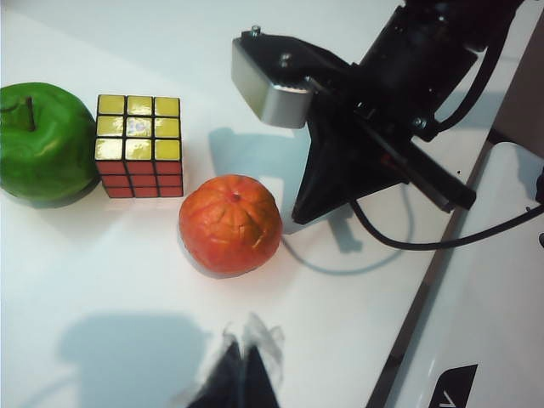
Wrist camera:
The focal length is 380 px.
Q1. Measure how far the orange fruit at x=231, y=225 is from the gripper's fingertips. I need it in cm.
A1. My estimate: 15.9 centimeters.

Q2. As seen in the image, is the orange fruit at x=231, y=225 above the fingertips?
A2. Yes.

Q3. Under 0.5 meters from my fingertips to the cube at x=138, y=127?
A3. yes

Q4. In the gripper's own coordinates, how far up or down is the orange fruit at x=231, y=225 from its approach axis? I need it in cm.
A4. You'd move 5.4 centimeters down.

